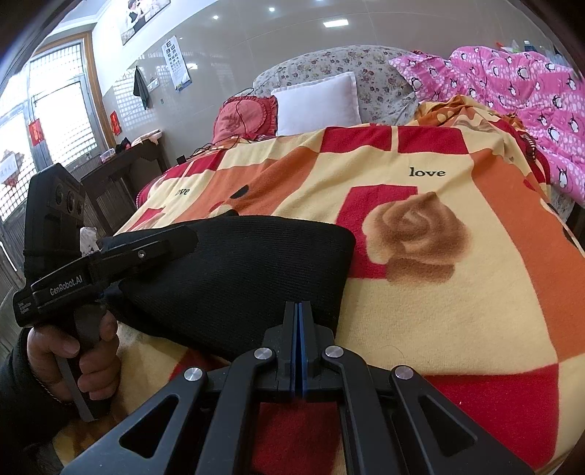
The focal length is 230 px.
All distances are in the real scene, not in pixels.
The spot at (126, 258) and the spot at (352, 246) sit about 16 centimetres from each other.
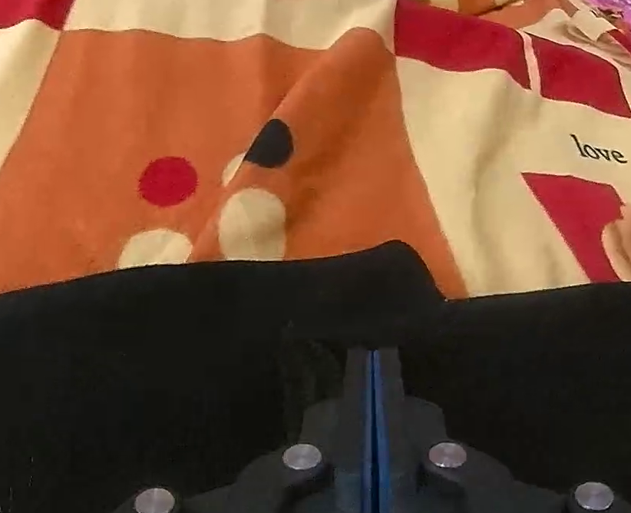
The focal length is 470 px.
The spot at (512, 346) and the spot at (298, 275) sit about 7 centimetres from each other.
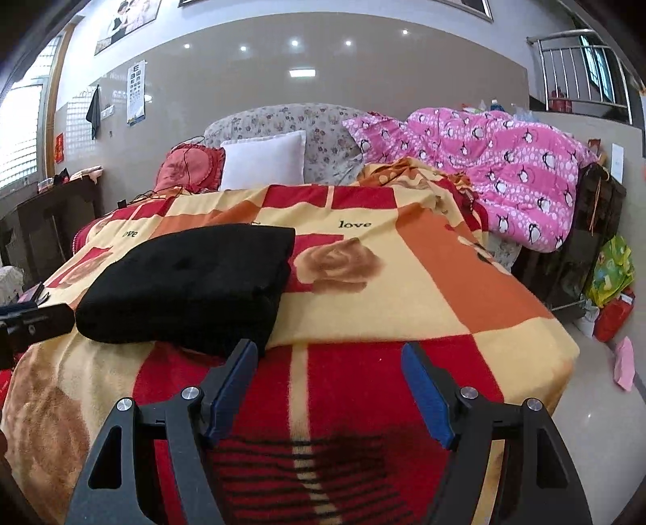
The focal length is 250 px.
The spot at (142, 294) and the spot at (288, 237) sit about 14 centimetres from each other.
